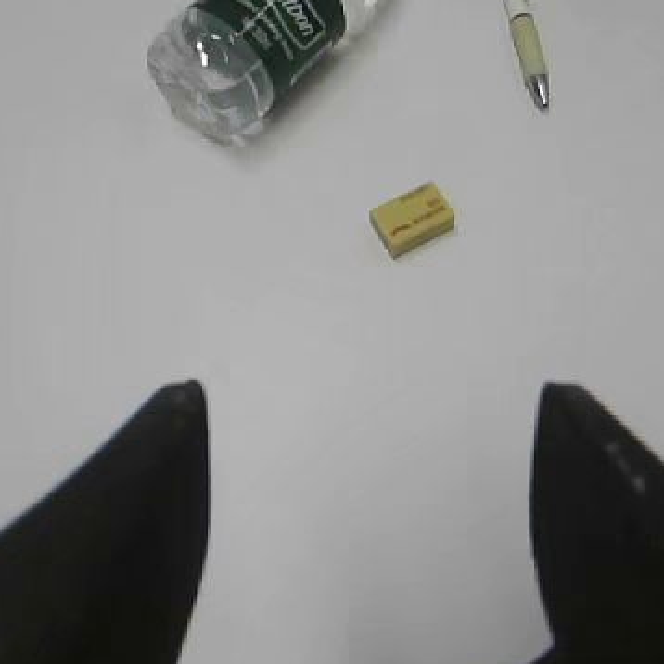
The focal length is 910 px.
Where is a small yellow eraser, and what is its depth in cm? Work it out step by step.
Position in the image: (416, 217)
Opposite edges: (379, 236), (447, 202)
Size in the image = √((447 − 379)² + (236 − 202)²) = 76 px
Actual size ≈ 3.3 cm
Distance from the camera = focal length × actual size / size in the image = 910 × 3.3 / 76 = 39.5 cm
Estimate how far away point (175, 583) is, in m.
0.102
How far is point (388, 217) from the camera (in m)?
0.393
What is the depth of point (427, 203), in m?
0.395
